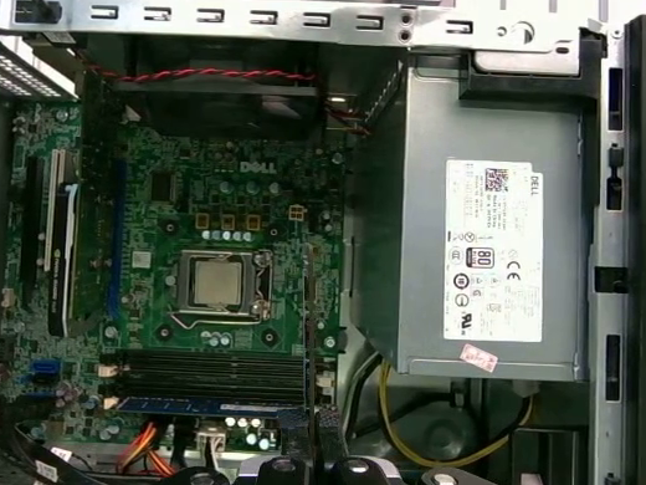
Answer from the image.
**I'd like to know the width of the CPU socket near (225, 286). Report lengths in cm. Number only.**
6.4

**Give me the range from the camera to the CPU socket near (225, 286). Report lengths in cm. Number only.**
34.8

